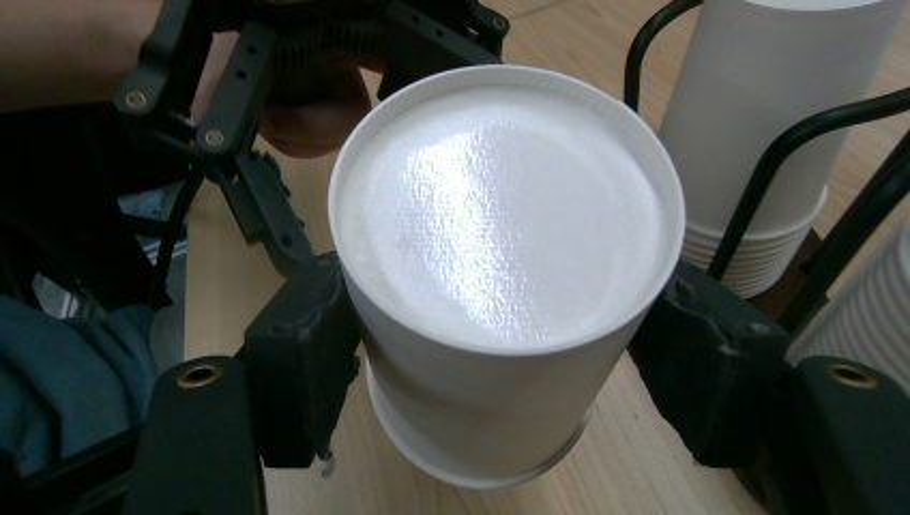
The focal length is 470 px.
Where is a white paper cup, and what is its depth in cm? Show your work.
Pixel: (507, 213)
Edge pixels: (333, 179), (626, 345)
Apparent size = √((626 − 333)² + (345 − 179)²) = 337 px
Real size ≈ 5.4 cm
Depth = focal length × real size / apparent size = 470 × 5.4 / 337 = 7.5 cm
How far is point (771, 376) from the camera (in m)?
0.068
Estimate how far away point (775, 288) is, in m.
0.232
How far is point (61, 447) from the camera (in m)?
0.228
